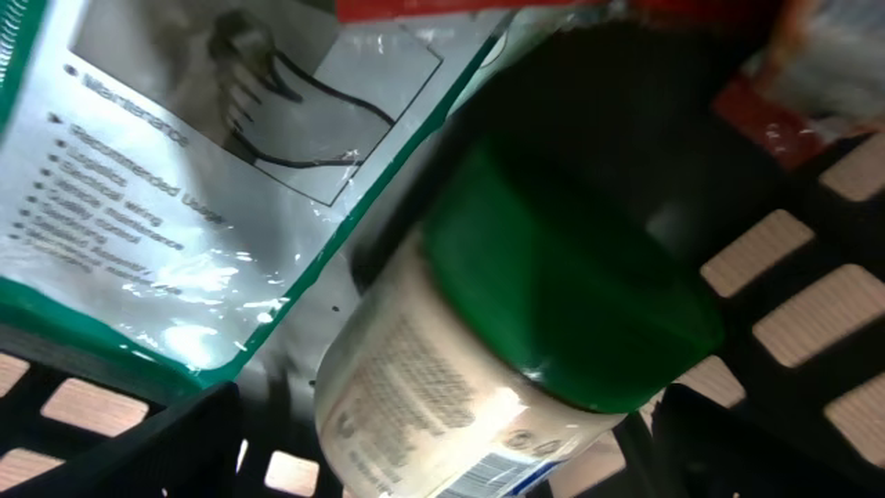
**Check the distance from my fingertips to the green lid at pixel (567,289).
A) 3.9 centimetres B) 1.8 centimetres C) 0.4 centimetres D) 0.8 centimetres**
A

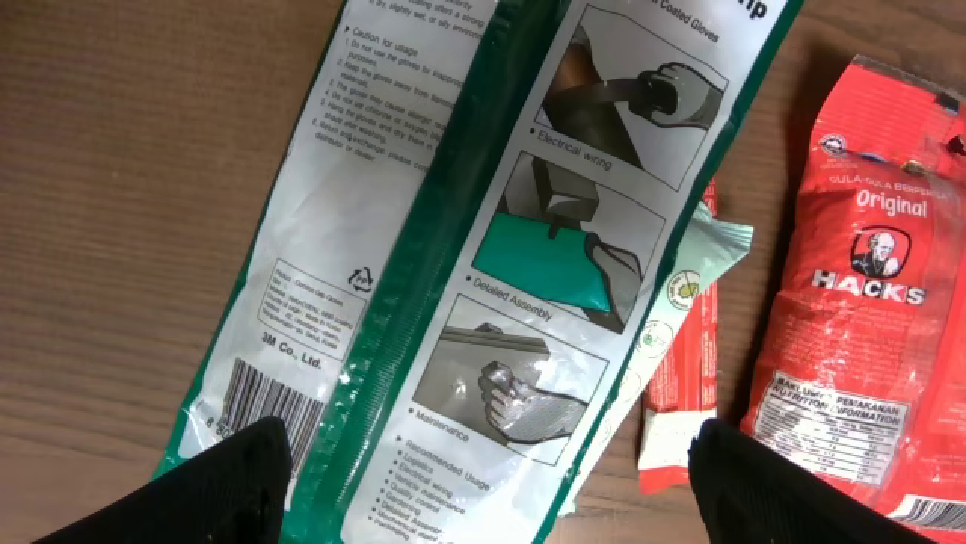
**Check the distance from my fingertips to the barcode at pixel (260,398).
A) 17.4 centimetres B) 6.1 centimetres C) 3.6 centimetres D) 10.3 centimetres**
D

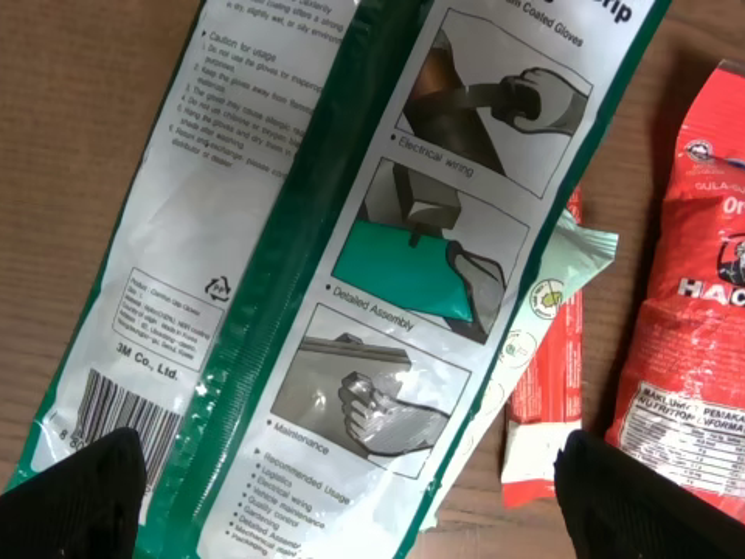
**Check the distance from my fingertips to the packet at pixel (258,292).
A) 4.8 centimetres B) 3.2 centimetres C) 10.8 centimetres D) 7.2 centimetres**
D

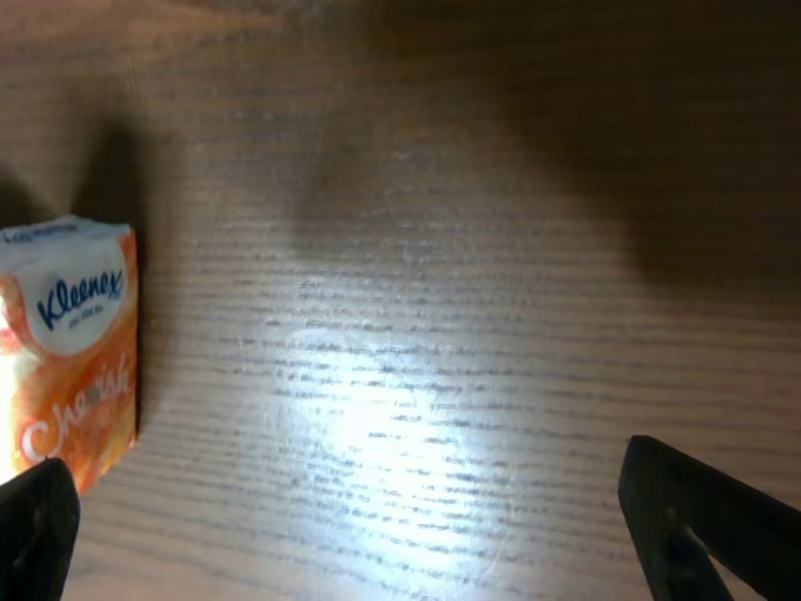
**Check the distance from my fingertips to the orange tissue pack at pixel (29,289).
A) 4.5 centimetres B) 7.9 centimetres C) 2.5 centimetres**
B

